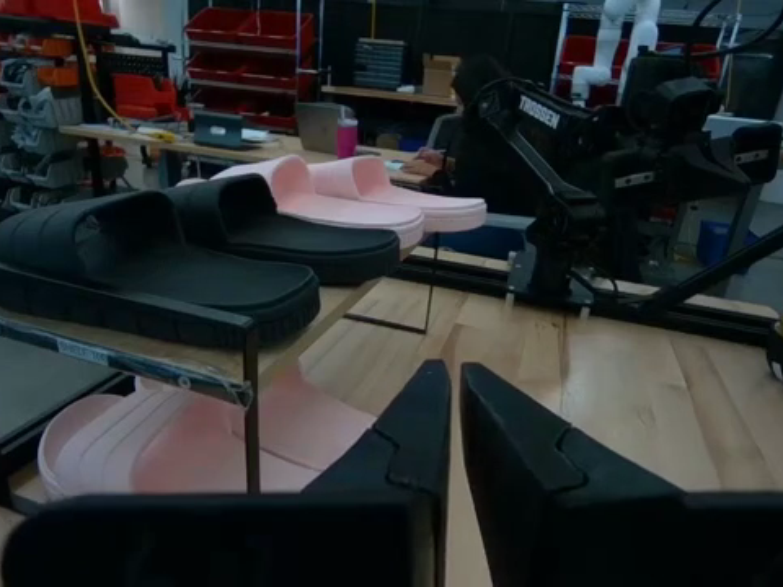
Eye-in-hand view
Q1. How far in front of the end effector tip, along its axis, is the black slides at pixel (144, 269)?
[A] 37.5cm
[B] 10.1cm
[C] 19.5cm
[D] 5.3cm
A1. C

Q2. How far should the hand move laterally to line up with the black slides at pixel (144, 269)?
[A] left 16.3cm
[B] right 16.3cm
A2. A

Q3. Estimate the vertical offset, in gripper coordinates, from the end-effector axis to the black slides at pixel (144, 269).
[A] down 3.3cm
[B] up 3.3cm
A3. A

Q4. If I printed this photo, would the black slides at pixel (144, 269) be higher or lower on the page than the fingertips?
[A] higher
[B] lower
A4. A

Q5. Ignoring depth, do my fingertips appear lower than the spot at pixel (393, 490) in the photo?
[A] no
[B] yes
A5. A

